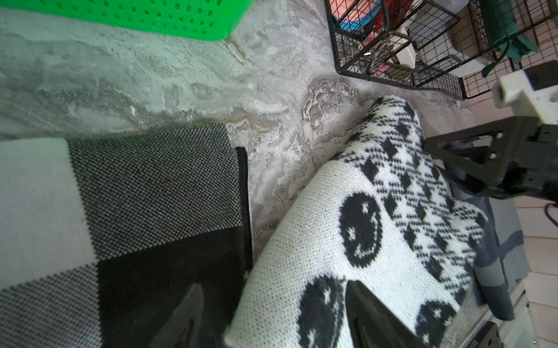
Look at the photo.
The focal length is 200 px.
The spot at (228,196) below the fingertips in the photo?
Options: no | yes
no

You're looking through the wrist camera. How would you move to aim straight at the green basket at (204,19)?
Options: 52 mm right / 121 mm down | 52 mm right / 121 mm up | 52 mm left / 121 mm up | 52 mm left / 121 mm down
52 mm left / 121 mm up

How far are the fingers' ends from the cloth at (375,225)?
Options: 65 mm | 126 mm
126 mm

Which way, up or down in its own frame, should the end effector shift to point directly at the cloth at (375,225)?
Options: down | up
down

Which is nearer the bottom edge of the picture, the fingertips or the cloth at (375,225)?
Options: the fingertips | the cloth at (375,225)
the fingertips

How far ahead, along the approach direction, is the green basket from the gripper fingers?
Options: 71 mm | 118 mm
118 mm

